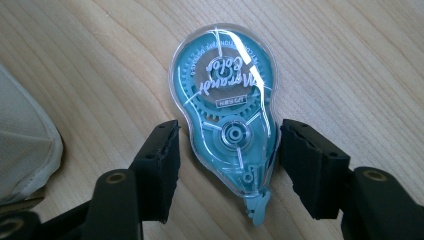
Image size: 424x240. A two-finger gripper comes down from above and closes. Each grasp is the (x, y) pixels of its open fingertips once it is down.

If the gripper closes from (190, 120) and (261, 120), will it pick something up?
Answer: No

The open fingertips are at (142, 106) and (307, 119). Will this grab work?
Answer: Yes

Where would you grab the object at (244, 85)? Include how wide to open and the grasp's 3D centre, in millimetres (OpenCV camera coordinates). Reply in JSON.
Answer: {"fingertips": [[152, 122], [299, 118]], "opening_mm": 73, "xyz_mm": [7, 0, 108]}

